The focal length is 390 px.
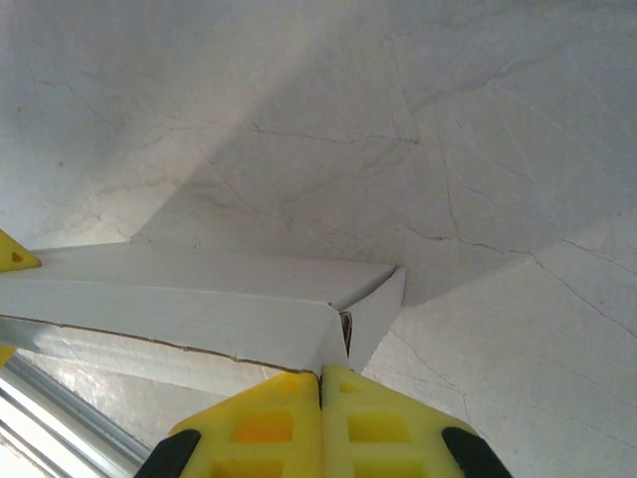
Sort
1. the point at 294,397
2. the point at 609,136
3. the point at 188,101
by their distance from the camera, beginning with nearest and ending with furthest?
the point at 294,397 < the point at 609,136 < the point at 188,101

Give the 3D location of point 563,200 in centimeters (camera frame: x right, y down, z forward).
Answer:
(12.4, -2.0, 19.3)

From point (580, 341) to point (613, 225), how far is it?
60 millimetres

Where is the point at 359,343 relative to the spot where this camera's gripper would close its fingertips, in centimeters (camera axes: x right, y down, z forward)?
(1.5, 0.2, 4.9)

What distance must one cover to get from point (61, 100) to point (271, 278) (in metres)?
0.249

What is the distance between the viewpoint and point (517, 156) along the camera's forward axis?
0.198 m

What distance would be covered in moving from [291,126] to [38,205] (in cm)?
22.9

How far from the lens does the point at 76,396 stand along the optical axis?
324 mm

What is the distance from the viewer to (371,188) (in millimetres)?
224

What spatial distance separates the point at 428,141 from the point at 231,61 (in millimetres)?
133

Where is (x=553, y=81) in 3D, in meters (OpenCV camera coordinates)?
(0.117, -0.078, 0.189)

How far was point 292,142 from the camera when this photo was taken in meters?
0.237

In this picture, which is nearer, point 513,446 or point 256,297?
point 256,297

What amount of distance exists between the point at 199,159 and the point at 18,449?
326 mm

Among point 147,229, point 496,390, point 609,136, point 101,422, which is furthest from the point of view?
point 101,422

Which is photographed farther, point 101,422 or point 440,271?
point 101,422

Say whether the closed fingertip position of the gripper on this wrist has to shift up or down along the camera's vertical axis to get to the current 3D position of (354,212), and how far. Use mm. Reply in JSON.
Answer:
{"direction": "up", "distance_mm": 51}

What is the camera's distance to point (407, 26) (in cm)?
20.9

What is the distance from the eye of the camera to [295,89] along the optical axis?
0.233 metres

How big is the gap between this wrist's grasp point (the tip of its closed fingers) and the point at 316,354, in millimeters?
12

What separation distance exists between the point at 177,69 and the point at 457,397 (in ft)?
0.883

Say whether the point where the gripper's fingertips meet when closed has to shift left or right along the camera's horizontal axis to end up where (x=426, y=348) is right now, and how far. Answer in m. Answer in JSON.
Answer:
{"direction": "right", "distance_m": 0.063}

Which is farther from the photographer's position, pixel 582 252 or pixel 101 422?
pixel 101 422

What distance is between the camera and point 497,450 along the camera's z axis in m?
0.216

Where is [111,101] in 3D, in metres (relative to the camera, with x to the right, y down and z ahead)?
(-0.146, -0.100, 0.280)

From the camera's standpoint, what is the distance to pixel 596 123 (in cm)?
18.5

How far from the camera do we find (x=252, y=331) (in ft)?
0.379
